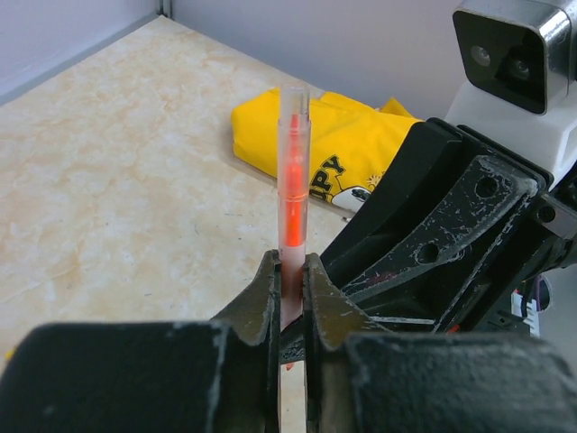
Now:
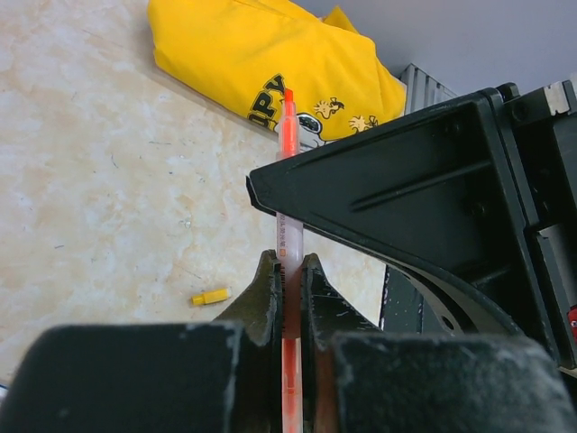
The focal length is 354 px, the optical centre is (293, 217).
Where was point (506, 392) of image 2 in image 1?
on the gripper
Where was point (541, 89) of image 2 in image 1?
moved
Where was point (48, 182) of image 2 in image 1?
[146, 244]
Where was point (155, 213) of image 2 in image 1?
[224, 271]
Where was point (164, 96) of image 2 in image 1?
[240, 179]
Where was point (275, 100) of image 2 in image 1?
[331, 176]
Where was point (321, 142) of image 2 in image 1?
hidden
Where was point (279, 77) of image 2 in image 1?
[334, 157]
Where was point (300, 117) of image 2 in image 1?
[354, 190]
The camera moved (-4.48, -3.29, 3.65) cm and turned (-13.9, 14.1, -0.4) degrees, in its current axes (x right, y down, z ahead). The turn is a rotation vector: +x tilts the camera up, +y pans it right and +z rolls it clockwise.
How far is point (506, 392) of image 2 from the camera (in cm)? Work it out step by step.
Same point in image 1: it moves with the camera, so can't triangulate
Estimated depth ~ 3.1 cm
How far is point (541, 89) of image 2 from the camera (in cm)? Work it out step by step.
Same point in image 1: it moved, so can't triangulate
Estimated depth ~ 10.2 cm
